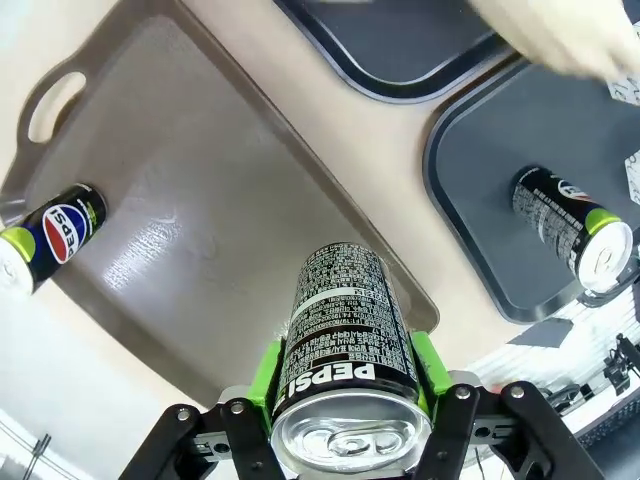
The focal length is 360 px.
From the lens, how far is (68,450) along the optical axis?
553mm

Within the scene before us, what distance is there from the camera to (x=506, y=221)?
12.09 inches

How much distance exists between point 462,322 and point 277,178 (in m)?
0.246

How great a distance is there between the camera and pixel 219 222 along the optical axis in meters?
0.299

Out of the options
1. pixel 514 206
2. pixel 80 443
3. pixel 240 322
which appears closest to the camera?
pixel 514 206

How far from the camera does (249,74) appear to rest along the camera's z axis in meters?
0.240

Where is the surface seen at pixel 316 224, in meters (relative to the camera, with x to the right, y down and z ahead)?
(-0.009, -0.029, 0.303)

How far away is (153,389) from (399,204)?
38.3cm

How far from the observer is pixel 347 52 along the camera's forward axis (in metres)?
0.233

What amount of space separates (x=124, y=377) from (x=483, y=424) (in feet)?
1.504

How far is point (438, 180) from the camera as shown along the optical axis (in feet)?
0.937

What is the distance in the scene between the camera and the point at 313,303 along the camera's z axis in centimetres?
13.7

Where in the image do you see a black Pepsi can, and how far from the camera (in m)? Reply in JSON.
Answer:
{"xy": [345, 341], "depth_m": 0.111}

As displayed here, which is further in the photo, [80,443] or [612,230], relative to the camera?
[80,443]

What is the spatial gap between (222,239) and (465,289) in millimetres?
240

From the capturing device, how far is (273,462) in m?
0.077

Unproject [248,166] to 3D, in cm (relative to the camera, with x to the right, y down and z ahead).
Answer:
(-6.2, -7.3, 27.5)

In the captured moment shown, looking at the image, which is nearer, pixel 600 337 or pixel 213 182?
pixel 213 182
